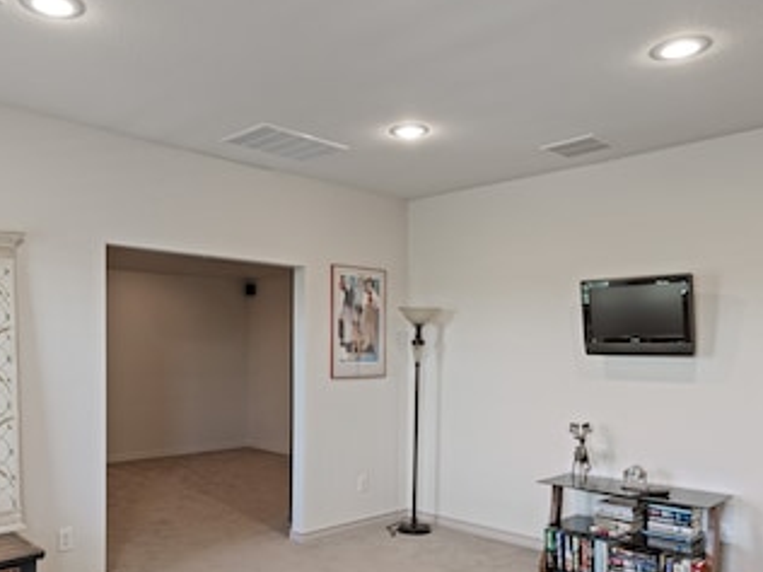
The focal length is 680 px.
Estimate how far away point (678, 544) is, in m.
3.84
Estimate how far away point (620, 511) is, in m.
4.20
